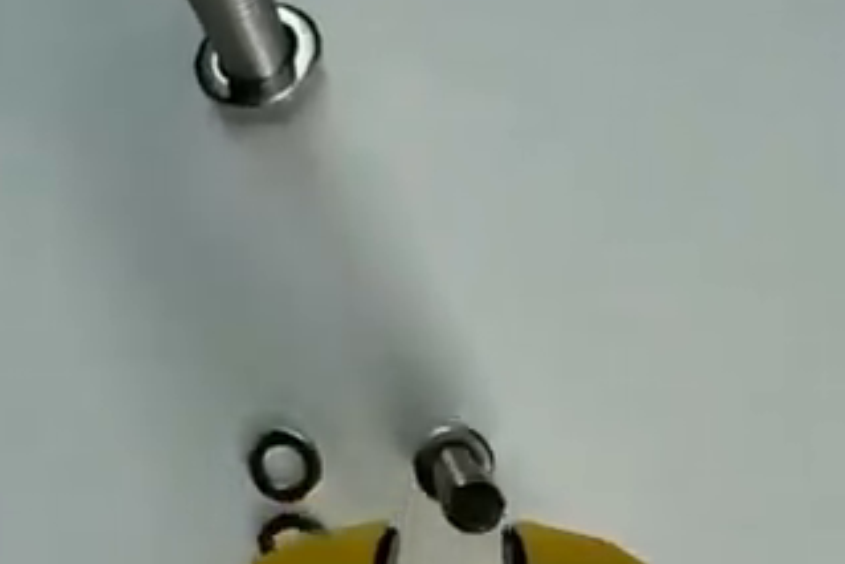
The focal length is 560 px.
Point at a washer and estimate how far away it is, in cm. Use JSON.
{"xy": [284, 459], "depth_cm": 14.1}
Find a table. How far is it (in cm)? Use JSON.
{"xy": [732, 120], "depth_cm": 16.7}
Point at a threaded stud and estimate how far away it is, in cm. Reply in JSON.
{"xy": [237, 14], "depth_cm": 11.7}
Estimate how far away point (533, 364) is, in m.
0.148
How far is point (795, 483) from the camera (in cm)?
14.2
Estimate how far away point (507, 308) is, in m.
0.151
